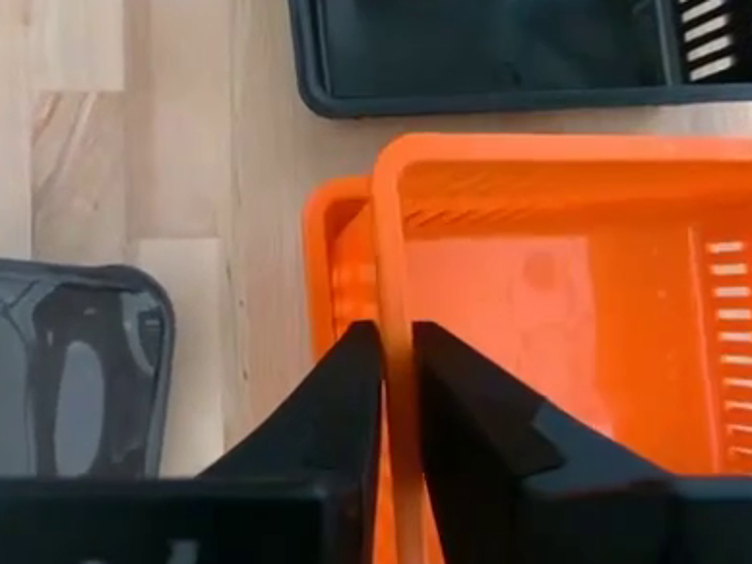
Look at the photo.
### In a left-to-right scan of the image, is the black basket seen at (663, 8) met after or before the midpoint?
After.

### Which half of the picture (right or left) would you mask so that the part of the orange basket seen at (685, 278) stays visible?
Left.

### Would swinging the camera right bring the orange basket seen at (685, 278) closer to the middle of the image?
Yes.

